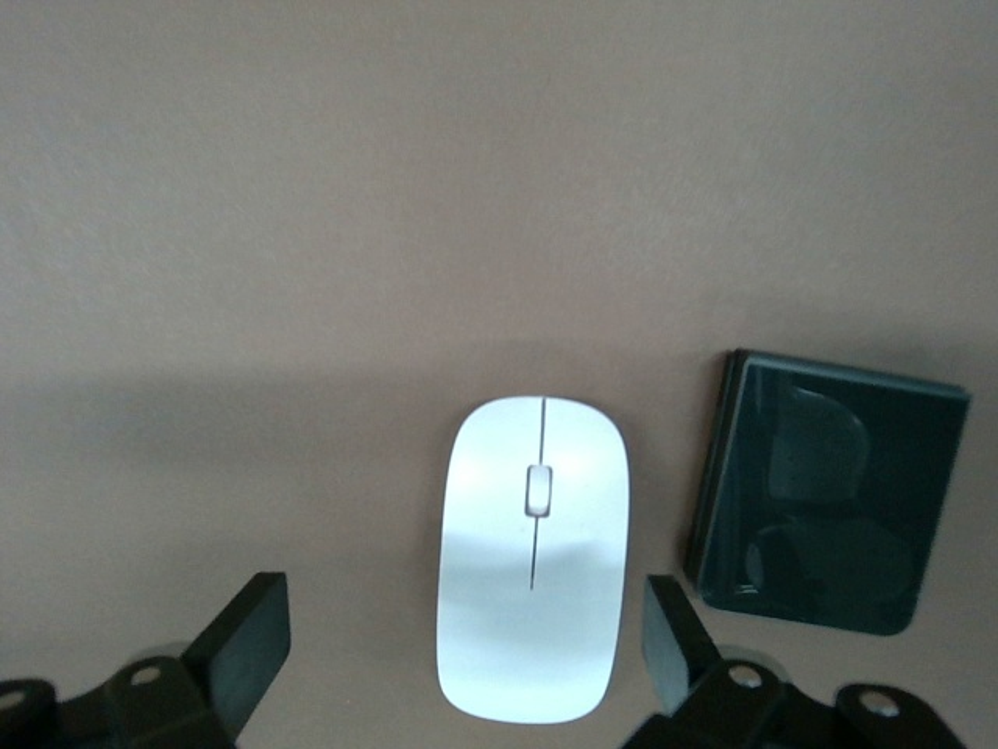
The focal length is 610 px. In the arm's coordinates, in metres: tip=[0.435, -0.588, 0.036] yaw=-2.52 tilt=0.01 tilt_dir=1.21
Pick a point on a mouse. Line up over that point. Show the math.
Mouse: pixel (538, 479)
Spot straight below the gripper: (470, 581)
Gap right in the image ≈ 0.022 m
Gap up in the image ≈ 0.031 m
Image right, in the arm's axes = (cos(yaw), sin(yaw)) = (cos(-2.52), sin(-2.52)) = (-0.813, -0.582)
Image up, in the arm's axes = (-sin(yaw), cos(yaw)) = (0.582, -0.813)
Move = gap right × image right + gap up × image up = 0.022 × (-0.813, -0.582) + 0.031 × (0.582, -0.813) = (0.000, -0.038) m
Goal = tip + move = (0.435, -0.588) + (0.000, -0.038) = (0.435, -0.626) m
Length of the move = √(0.000² + (-0.038)²) = 0.038 m
Lined up already (within 0.02 m)? 0.038 ≥ 0.02, so no
